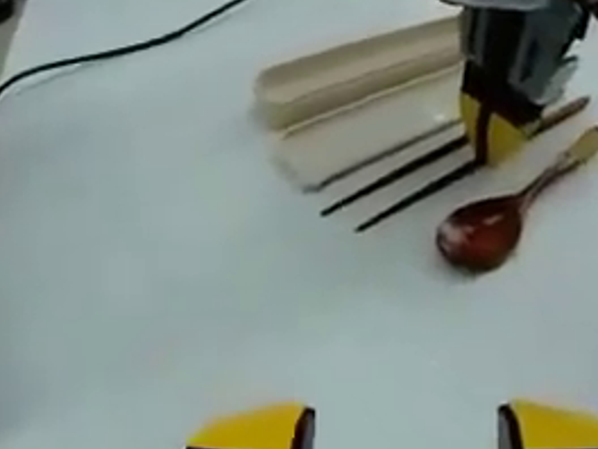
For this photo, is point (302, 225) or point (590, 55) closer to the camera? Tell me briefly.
Pretty sure it's point (302, 225).
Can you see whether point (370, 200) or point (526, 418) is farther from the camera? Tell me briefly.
Point (370, 200), by depth.
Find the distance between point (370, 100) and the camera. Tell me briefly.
Its depth is about 35.8 cm.
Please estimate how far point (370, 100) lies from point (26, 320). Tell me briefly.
They're about 29.2 cm apart.
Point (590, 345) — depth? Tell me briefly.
Roughly 20.5 cm.
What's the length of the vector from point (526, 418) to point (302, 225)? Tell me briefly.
Around 20.5 cm.
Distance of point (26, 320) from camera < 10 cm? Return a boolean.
False
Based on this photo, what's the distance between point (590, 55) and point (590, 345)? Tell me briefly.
Around 32.8 cm.
